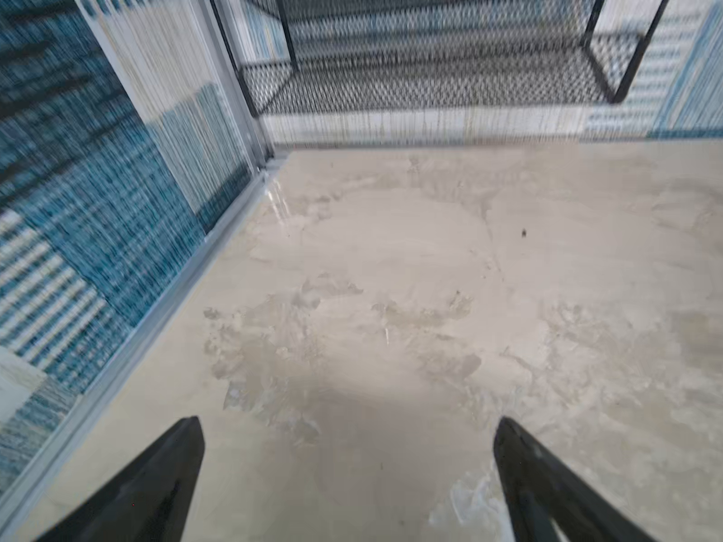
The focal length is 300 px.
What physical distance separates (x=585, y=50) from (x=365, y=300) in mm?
307

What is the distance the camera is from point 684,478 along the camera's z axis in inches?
6.05

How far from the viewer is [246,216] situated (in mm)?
341

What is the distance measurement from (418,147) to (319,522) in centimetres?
37.1

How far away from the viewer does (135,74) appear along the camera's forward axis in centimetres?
28.7

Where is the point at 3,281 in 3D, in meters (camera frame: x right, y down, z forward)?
(-0.266, 0.008, 0.209)

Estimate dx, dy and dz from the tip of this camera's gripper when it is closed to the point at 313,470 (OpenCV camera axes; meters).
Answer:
(-0.021, 0.056, 0.075)

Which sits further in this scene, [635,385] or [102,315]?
[102,315]

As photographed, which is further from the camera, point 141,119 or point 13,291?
point 141,119

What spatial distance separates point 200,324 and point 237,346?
4.5cm

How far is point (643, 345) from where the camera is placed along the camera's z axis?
19.6 cm

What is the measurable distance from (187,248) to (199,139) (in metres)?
0.132

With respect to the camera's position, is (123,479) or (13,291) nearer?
(123,479)

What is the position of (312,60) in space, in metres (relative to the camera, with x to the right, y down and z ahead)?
(-0.061, -0.242, 0.361)

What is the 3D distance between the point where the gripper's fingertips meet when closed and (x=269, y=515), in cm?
10.4

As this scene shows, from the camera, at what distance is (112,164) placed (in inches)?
10.80

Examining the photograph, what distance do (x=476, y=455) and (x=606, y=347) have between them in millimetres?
106

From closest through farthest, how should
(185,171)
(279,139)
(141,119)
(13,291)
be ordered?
(13,291) < (141,119) < (185,171) < (279,139)

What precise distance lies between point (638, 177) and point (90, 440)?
489 mm

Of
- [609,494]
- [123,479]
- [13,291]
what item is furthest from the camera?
[13,291]

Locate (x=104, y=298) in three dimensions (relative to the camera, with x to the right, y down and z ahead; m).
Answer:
(-0.249, 0.025, 0.280)

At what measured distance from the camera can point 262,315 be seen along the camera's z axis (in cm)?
24.5

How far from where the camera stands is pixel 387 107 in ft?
0.970

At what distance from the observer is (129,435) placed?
0.194 metres

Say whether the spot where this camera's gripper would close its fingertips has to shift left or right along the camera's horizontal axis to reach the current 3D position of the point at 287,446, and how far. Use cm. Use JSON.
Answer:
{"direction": "left", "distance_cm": 3.8}

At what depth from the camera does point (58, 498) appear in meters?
0.175

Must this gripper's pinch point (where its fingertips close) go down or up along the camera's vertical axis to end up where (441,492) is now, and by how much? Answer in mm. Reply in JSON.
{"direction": "down", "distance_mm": 56}
